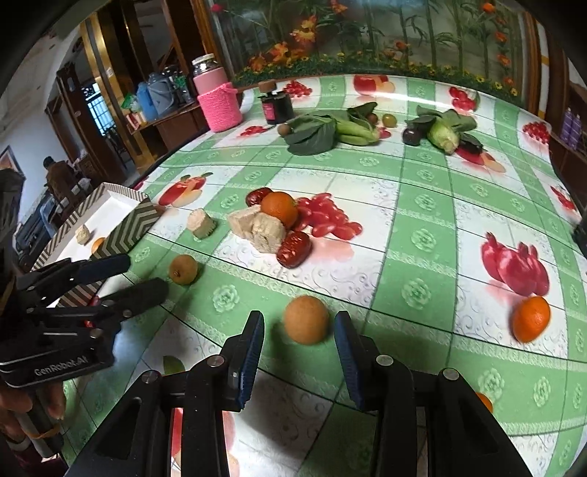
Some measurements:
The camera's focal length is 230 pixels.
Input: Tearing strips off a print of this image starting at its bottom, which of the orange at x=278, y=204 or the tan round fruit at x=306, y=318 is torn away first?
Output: The tan round fruit
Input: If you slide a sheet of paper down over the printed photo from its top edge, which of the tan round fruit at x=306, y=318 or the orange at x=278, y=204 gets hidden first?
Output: The orange
